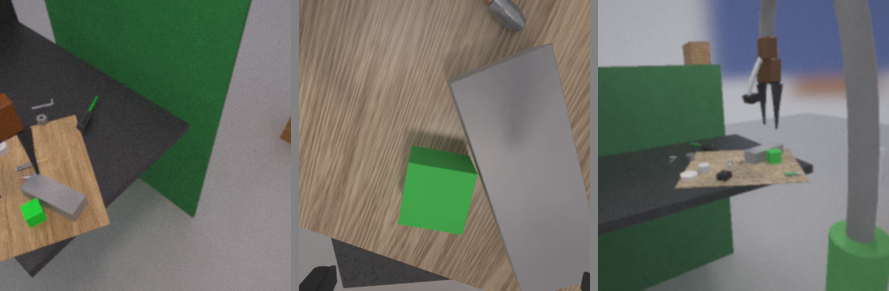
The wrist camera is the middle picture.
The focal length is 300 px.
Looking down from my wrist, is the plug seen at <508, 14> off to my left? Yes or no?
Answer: No.
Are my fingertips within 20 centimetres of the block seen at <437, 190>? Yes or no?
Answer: Yes.
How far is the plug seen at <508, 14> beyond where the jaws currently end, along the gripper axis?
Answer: 10.0 centimetres ahead.
